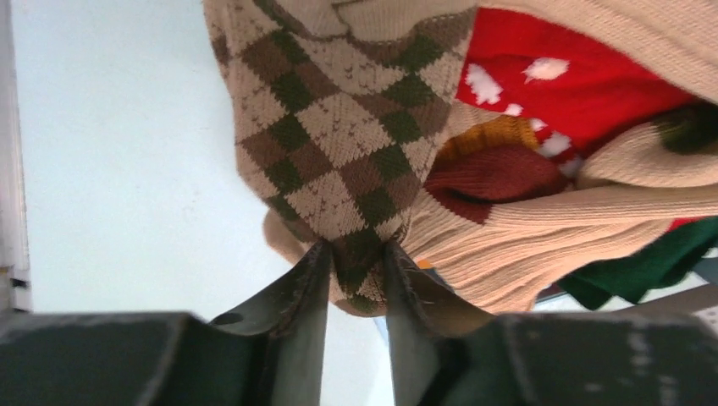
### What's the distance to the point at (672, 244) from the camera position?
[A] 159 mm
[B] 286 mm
[A] 159 mm

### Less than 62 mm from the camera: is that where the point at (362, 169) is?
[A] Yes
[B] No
[B] No

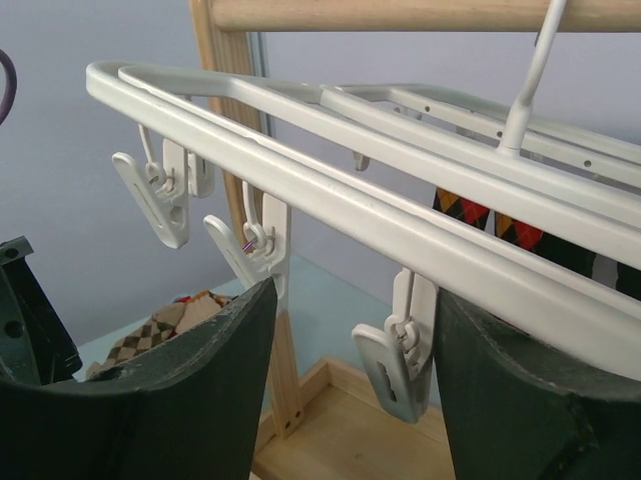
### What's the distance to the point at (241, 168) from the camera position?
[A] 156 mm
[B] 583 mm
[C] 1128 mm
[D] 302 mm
[A] 156 mm

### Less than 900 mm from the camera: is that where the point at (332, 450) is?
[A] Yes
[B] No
[A] Yes

